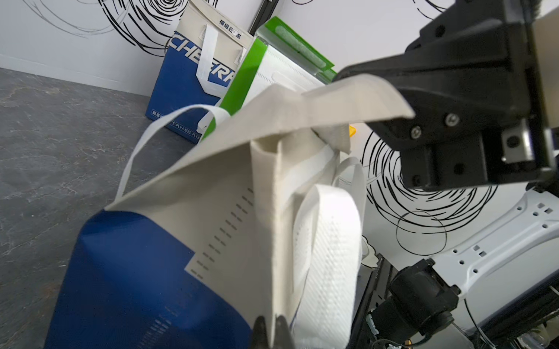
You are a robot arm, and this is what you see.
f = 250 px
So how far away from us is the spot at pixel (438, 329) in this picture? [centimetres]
It's about 37.5 centimetres away.
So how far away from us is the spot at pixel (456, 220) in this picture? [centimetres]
It's about 66.2 centimetres away.
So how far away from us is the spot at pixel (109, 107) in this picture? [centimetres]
It's about 52.3 centimetres away.
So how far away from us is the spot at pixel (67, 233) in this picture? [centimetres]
It's about 27.2 centimetres away.
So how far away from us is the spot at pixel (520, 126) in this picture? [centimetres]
It's about 13.3 centimetres away.
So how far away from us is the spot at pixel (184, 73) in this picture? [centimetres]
It's about 53.7 centimetres away.
